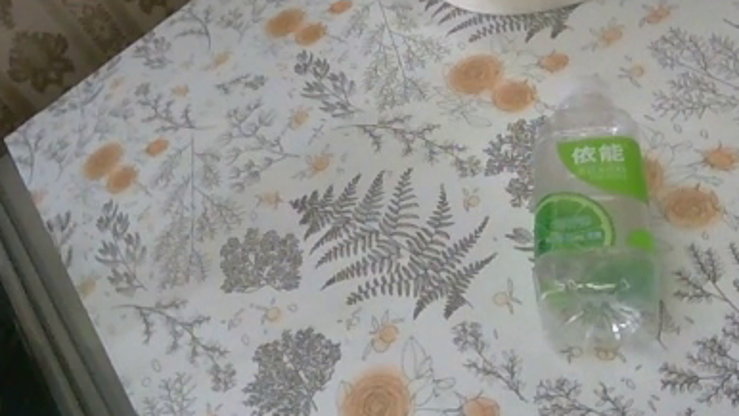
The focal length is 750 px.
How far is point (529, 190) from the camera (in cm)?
46.1
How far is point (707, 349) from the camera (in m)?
0.358
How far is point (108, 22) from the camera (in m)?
0.808
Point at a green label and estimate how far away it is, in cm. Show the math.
Pixel: (609, 163)
Edge pixels: (557, 147), (643, 172)
Size in the image = √((643 − 557)² + (172 − 147)²) = 90 px
True size ≈ 4.6 cm
Distance = focal length × true size ÷ size in the image = 750 × 4.6 ÷ 90 = 38.3 cm
